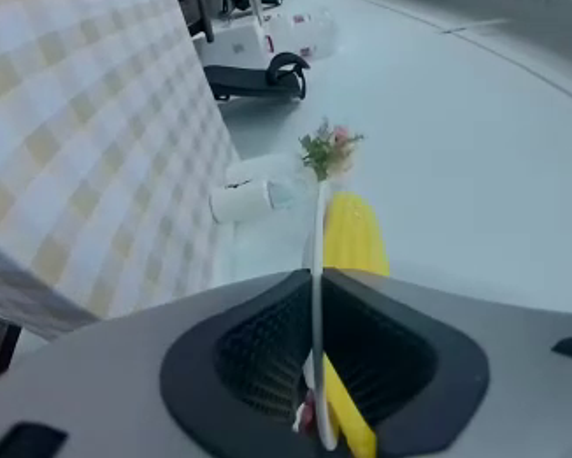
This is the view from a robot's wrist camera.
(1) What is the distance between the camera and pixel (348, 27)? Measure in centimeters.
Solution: about 171.0 centimeters
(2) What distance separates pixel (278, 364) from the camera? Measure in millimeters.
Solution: about 99 millimeters
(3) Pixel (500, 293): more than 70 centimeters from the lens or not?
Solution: nope
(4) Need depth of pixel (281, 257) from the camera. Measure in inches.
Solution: about 25.2 inches
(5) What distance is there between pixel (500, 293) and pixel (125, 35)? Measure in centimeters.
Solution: about 79.4 centimeters
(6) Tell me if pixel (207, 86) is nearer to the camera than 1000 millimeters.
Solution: yep
